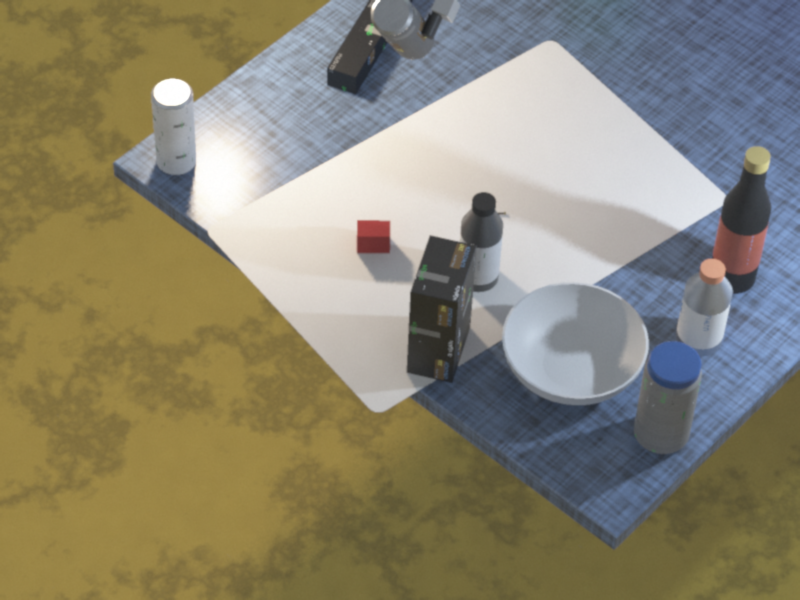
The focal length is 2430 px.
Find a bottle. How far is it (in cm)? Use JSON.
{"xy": [744, 222], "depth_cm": 299.0}
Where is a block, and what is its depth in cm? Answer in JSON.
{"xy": [373, 236], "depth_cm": 309.8}
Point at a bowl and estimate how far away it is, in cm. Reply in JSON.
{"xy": [575, 343], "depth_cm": 303.7}
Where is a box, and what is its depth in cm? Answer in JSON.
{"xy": [440, 308], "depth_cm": 288.9}
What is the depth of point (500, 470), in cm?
399.8
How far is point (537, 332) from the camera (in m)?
3.036
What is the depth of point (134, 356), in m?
4.124
